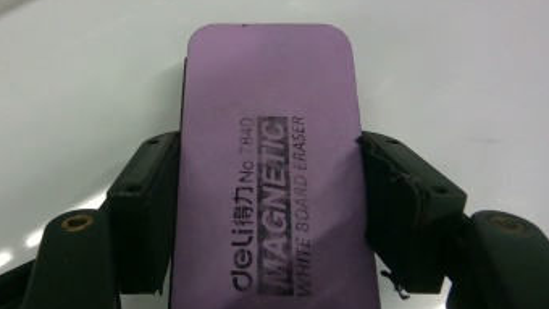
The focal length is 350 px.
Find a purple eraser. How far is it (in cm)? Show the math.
Location: (275, 267)
Edges: (180, 182), (362, 182)
Size in the image = 362 - 180 = 182 px
Actual size ≈ 4.5 cm
Distance = focal length × actual size / size in the image = 350 × 4.5 / 182 = 8.7 cm
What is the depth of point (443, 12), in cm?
14.6
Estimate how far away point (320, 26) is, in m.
0.10
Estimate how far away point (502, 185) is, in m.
0.12
